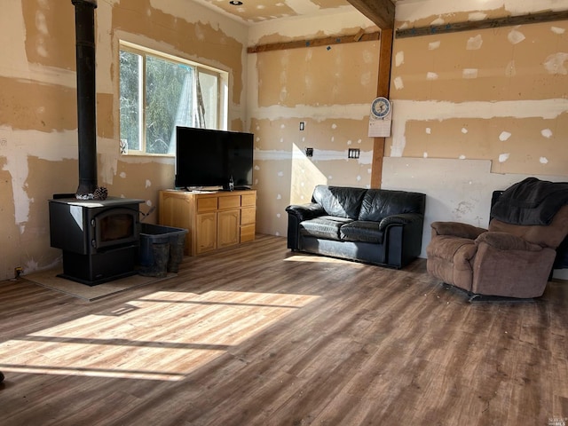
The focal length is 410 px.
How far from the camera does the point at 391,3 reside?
5109 mm

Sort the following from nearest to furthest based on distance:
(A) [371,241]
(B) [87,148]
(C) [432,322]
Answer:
(C) [432,322] → (B) [87,148] → (A) [371,241]

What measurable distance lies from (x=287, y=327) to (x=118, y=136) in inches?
120

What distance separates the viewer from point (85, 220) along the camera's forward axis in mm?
3549

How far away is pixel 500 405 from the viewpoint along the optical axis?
2105 mm

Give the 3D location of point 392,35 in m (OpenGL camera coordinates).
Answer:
(1.42, 2.31, -5.30)

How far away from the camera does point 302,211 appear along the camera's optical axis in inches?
208

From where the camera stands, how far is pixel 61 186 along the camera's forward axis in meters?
4.14

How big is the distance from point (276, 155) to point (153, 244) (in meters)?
2.91

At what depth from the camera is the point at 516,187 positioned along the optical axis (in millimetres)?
4262

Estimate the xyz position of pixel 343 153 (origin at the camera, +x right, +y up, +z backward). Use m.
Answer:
(0.85, 0.85, -5.80)

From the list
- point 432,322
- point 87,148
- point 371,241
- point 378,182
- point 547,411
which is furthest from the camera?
point 378,182

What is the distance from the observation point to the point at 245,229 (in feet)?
19.1

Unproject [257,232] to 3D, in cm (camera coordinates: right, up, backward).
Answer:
(-43, -33, -664)

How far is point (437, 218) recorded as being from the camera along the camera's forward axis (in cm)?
521

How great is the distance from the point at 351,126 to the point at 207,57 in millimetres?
2250

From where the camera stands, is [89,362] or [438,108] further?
[438,108]

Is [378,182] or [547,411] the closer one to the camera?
[547,411]

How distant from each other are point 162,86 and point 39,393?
161 inches

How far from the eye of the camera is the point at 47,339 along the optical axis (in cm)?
264

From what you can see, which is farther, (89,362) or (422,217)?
(422,217)

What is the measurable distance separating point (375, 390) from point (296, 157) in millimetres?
4386

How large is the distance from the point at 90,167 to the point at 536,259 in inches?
166
